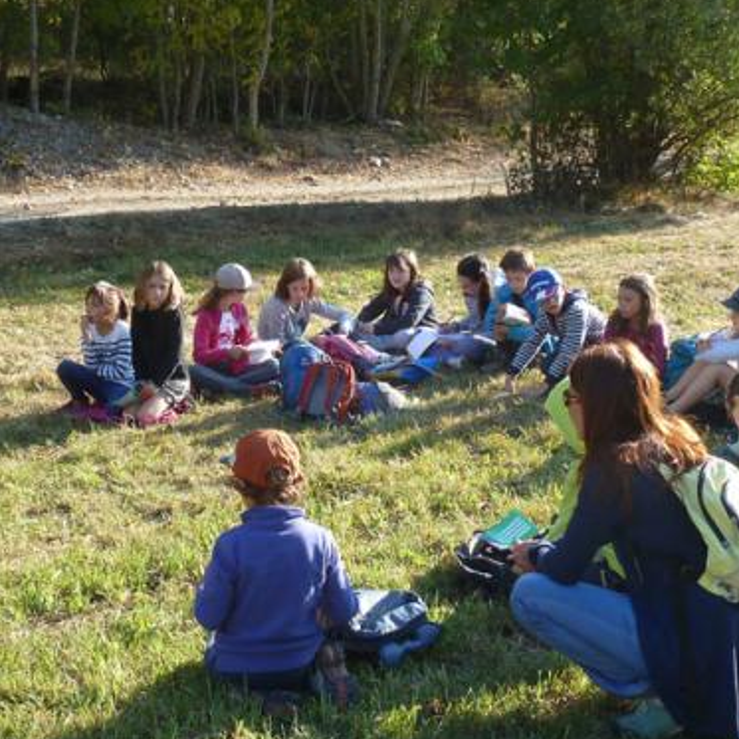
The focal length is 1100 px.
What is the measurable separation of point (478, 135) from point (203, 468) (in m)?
26.4

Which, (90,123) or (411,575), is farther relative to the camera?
(90,123)

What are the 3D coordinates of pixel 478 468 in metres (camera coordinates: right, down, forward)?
(0.64, 0.59, 6.58)

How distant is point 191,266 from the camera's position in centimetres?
1394

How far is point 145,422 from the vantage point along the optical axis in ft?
25.2

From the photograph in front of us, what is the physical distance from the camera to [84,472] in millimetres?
6621

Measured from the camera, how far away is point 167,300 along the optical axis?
26.4ft

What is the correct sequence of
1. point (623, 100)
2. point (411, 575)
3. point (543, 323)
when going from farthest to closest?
point (623, 100), point (543, 323), point (411, 575)

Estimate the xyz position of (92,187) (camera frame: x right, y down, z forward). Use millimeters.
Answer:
(-5242, -3444, 20430)

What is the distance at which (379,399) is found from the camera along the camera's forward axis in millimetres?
7860

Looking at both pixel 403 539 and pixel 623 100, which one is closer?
pixel 403 539

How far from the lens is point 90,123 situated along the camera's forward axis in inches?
936

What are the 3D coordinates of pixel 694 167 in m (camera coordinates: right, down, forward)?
(5.74, -3.59, 19.66)

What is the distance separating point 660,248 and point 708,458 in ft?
39.7

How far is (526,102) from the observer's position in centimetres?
1946

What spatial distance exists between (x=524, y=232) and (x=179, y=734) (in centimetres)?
1402

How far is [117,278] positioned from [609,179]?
9.71m

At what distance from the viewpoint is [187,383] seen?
8.11 meters

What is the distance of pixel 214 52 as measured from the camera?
2558 cm

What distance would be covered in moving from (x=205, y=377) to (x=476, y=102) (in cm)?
2798

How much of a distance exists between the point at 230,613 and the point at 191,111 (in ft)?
76.0

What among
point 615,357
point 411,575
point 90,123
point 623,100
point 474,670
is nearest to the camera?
point 615,357

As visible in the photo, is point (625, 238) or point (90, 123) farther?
point (90, 123)
